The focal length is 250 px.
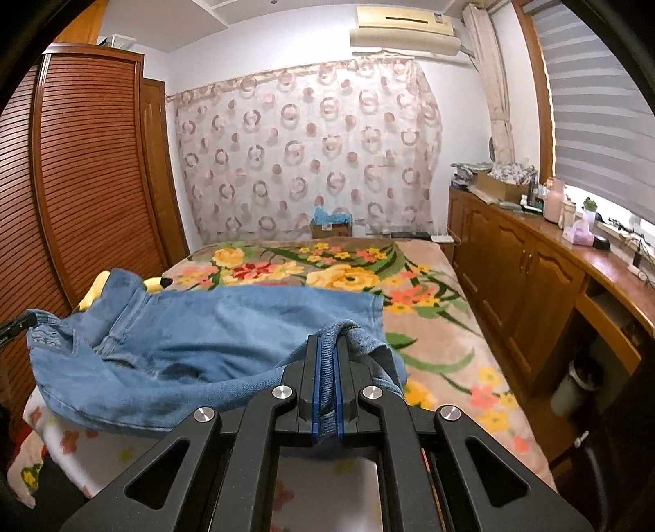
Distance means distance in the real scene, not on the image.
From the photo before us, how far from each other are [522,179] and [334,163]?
4.717 ft

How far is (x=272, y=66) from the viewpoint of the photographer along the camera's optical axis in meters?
1.489

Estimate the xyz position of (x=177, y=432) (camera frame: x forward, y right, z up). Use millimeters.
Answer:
(52, -41, -43)

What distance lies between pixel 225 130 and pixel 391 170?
4.687 ft

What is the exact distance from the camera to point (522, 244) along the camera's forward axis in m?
1.046

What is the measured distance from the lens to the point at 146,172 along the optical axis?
1.042 m

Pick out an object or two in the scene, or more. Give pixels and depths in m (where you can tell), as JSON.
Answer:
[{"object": "floral blanket", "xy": [409, 286]}, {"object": "pants", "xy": [196, 327], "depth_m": 0.252}]

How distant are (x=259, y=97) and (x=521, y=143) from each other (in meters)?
2.071

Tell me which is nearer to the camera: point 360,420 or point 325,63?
point 360,420

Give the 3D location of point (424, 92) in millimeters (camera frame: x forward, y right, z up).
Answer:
(1526, 807, 1519)

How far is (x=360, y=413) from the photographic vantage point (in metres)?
0.072

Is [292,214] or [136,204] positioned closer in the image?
[136,204]

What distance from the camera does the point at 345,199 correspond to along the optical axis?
2034 mm

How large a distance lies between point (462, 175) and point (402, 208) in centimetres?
59.6

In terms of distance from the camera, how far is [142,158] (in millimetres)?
992

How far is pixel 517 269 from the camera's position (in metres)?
1.114

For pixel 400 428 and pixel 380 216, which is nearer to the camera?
pixel 400 428

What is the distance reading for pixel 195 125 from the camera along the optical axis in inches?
67.37
